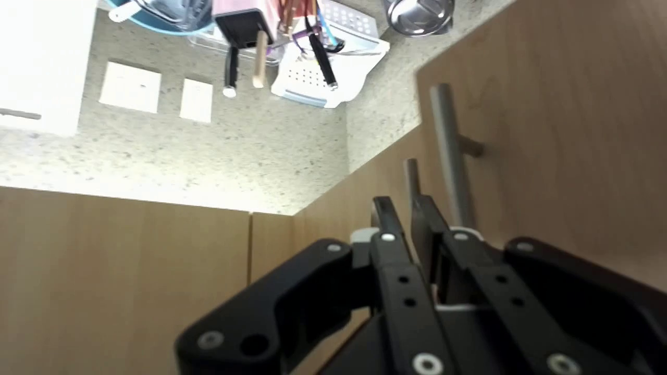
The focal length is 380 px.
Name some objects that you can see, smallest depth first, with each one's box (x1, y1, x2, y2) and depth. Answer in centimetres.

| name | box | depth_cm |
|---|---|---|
| wooden cabinet | [0, 188, 250, 375] | 50.5 |
| blue bowl | [107, 0, 213, 36] | 83.7 |
| white wall outlet | [100, 62, 161, 113] | 90.0 |
| white wall outlet | [180, 79, 213, 122] | 97.0 |

